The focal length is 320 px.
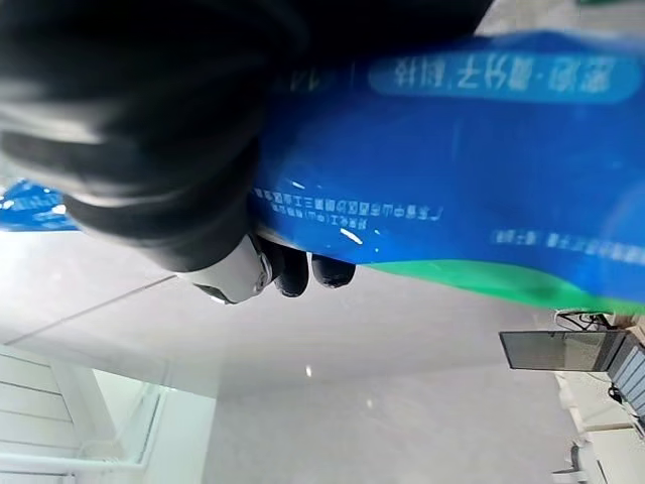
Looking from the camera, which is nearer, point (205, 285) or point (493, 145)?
point (493, 145)

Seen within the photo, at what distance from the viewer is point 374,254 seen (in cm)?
8.6

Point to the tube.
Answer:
(455, 152)

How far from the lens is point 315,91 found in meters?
0.072

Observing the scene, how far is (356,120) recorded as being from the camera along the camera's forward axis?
69 mm

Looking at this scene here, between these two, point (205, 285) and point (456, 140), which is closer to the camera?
point (456, 140)

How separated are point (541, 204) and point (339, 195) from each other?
42mm

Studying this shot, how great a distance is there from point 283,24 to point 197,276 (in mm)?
65

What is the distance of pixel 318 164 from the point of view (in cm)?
7.3

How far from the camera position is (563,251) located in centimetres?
7.1

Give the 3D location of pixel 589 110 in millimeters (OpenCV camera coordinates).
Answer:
(52, -27, 57)

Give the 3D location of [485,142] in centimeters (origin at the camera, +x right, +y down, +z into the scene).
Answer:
(3.5, -2.3, 6.2)

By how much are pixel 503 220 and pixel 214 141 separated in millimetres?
63

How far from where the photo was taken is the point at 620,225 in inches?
2.51

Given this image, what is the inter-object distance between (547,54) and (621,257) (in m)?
0.044

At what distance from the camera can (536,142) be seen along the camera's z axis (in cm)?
6.2

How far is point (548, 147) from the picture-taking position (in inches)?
2.43

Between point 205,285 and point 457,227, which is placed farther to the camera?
point 205,285
